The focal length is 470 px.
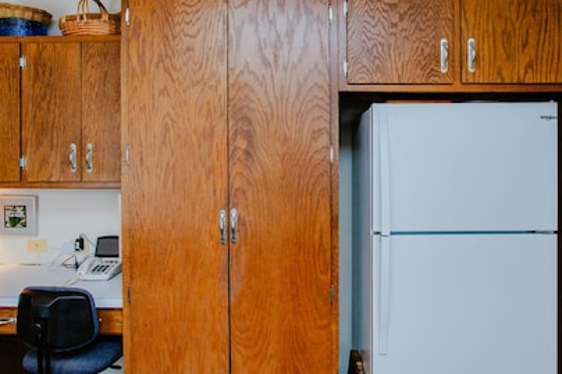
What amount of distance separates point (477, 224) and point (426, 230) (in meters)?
0.23

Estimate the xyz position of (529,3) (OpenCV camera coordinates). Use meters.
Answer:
(1.12, -0.83, 2.05)

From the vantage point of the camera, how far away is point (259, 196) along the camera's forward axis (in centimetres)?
213

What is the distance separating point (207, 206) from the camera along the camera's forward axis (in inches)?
84.2

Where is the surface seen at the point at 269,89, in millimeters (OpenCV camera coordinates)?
(-53, -441, 2096)

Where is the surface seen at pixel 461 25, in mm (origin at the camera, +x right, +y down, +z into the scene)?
(811, -727, 2063)

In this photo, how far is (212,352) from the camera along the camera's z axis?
217cm

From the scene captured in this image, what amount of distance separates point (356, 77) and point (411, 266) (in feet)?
2.85

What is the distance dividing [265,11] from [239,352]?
60.7 inches

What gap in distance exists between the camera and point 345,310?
9.17ft

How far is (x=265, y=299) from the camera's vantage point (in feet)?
7.06

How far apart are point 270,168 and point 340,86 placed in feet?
1.59

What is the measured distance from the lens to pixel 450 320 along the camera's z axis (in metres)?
2.07

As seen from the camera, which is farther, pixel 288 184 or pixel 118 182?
pixel 118 182

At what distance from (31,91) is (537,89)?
2.52 meters

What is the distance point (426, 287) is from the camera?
80.9 inches

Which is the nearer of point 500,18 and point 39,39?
point 500,18

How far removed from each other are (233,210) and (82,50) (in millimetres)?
1229

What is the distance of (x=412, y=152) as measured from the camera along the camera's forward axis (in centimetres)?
202

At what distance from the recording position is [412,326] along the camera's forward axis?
81.4 inches
